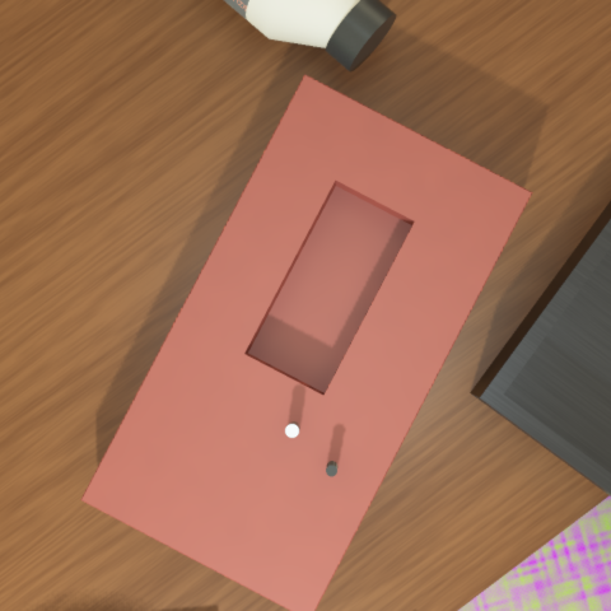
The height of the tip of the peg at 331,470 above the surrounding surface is 13 mm.
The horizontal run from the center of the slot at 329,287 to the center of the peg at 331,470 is 73 mm.
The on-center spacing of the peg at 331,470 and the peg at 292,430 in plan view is 22 mm.
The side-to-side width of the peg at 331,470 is 5 mm.
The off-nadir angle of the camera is 3 deg.
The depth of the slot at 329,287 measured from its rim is 16 mm.
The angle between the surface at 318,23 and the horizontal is 49 deg.
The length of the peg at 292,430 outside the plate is 13 mm.
